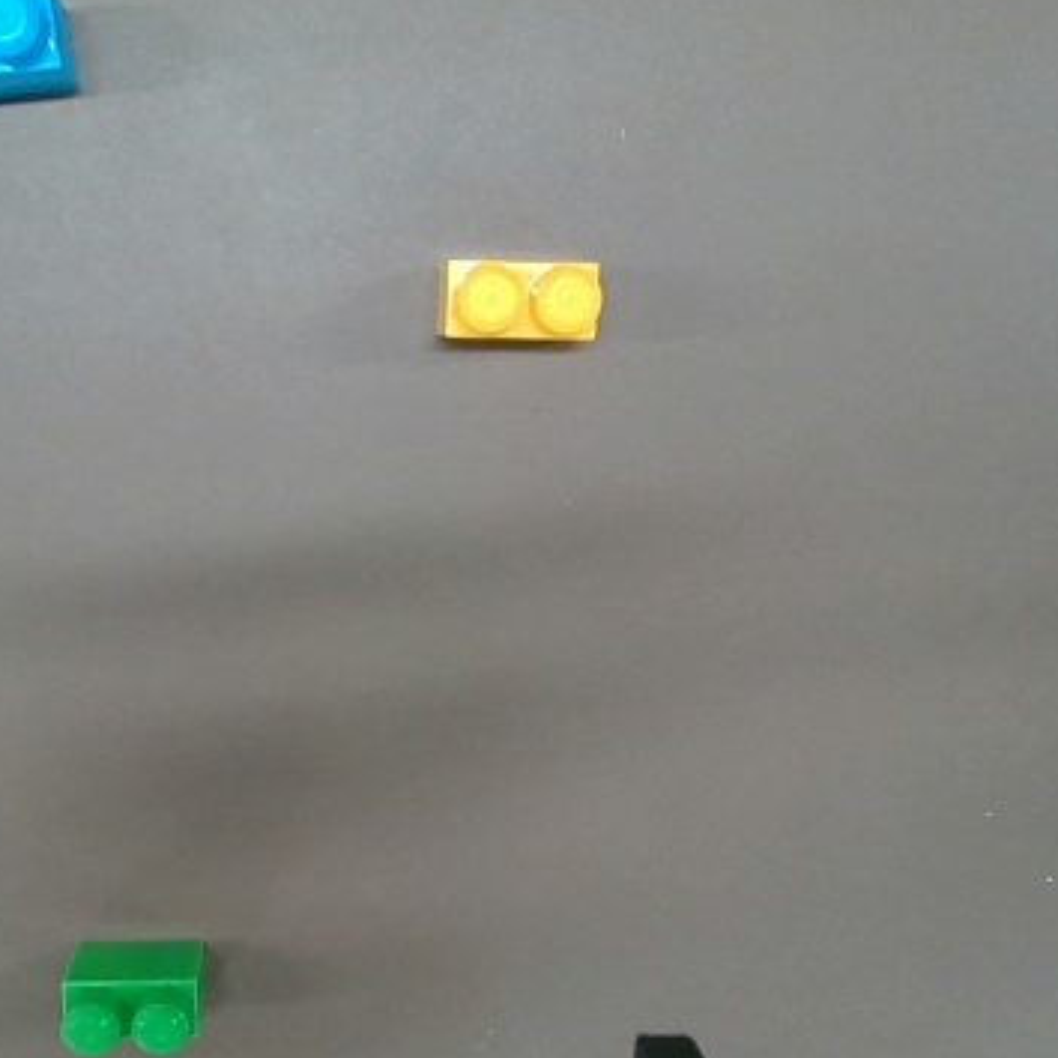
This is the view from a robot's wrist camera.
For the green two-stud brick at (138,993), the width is 5 cm.
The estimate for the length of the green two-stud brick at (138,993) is 7 cm.
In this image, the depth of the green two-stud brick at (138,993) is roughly 54 cm.
